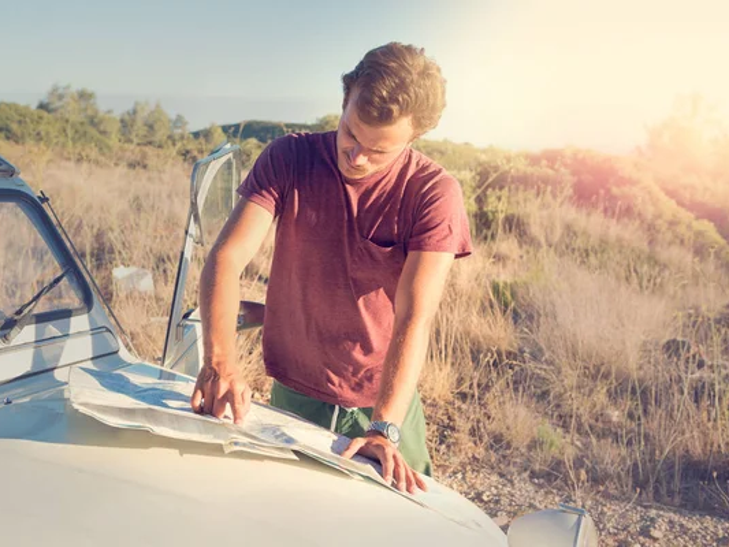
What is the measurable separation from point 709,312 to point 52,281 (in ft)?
19.3

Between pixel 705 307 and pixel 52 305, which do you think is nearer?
pixel 52 305

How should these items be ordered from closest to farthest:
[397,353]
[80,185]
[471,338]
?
[397,353] < [471,338] < [80,185]

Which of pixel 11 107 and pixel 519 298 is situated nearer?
pixel 519 298

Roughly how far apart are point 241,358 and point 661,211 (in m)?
9.13

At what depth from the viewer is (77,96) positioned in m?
20.2

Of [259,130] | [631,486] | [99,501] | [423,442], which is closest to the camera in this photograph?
[99,501]

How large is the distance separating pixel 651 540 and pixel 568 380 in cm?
156

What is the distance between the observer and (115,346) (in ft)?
7.24

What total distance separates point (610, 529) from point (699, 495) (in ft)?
2.32

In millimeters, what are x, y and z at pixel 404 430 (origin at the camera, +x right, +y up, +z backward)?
(124, -492, -2281)

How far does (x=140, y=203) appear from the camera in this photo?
841cm

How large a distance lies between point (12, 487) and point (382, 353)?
1.19m

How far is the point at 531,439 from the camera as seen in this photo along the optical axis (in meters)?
4.23

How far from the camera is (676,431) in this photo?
13.6 feet

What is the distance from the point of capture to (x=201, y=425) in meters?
1.55

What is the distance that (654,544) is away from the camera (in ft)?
10.7

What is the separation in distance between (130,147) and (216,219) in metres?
11.3

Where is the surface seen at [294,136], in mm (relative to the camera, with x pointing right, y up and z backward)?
(-215, 424, -2235)

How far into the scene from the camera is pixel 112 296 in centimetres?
510

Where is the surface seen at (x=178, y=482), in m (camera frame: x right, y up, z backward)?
(-0.37, -0.41, -1.42)

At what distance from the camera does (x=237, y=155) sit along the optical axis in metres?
2.58
